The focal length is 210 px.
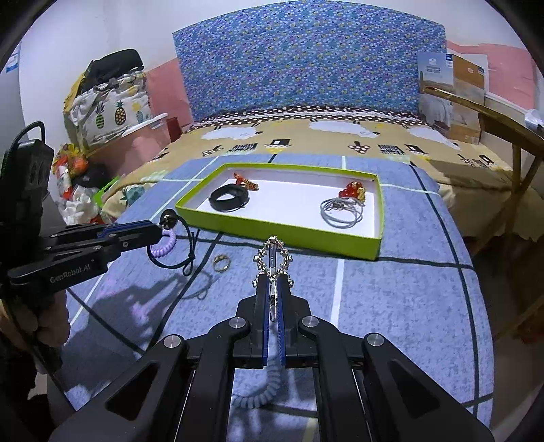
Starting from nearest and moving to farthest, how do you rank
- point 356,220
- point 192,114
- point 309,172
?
point 356,220 < point 309,172 < point 192,114

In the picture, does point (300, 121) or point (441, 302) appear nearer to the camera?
point (441, 302)

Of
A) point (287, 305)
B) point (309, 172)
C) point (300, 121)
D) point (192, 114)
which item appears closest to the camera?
point (287, 305)

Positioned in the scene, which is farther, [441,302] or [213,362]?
[441,302]

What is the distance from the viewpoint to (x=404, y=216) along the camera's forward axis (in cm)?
25.5

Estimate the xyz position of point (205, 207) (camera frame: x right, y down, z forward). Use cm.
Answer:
(-10.6, -3.5, 33.2)

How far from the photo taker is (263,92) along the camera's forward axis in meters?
1.212

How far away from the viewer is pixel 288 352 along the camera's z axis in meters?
0.062

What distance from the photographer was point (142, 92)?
86.3 centimetres

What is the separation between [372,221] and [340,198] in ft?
0.180

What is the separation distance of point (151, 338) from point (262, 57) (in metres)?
1.512

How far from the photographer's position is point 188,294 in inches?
8.03

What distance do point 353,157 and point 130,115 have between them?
1.105 metres

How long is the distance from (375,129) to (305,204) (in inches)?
33.35

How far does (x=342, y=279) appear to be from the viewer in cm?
19.8

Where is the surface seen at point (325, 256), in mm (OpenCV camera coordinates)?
(61, 31, 224)

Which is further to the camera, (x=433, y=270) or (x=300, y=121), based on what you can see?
(x=300, y=121)

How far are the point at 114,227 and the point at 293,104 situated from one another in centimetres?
140.1

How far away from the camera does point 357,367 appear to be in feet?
0.185

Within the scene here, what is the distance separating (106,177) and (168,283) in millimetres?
1144

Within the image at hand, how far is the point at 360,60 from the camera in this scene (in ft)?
3.019

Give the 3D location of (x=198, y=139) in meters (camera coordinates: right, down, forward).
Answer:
(-0.373, -0.459, 0.971)

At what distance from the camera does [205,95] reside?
1268 millimetres
